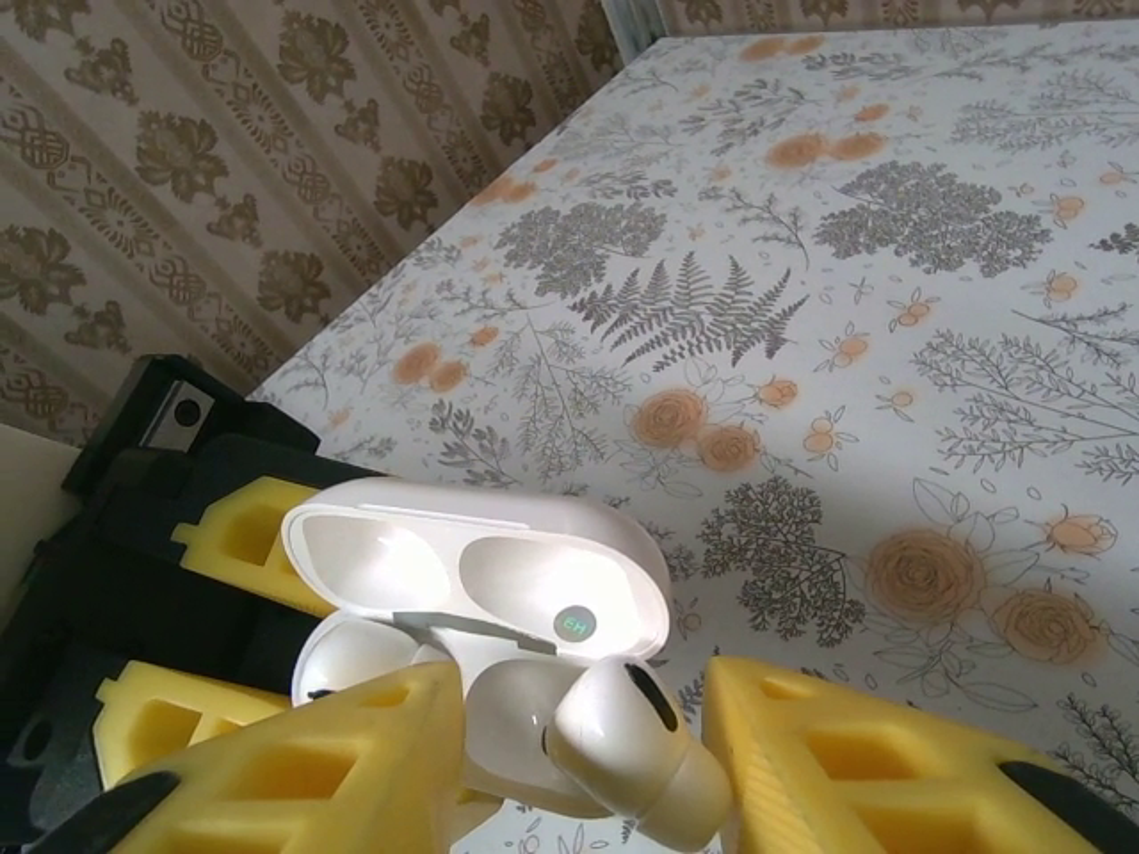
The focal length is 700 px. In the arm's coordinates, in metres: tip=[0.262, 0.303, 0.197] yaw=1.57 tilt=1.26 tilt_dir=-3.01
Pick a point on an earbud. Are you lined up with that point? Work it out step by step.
Earbud: at (627, 755)
Where the gripper would land if lowered straight down: (583, 691)
Gap right in the picture: about 0.009 m
Gap up in the picture: about -0.013 m
Picture right, in the arm's axes = (cos(yaw), sin(yaw)) = (cos(1.57), sin(1.57)) = (0.001, 1.000)
Picture up, in the arm's axes = (-sin(yaw), cos(yaw)) = (-1.000, 0.001)
Move = gap right * picture right + gap up * picture up = 0.009 * (0.001, 1.000) + (-0.013) * (-1.000, 0.001) = (0.013, 0.009) m
Goal = tip + move = (0.262, 0.303) + (0.013, 0.009) = (0.275, 0.312) m
Distance to move = sqrt(0.013^2 + 0.009^2) = 0.016 m
Lined up (within 0.02 m)? 0.016 < 0.02, so yes
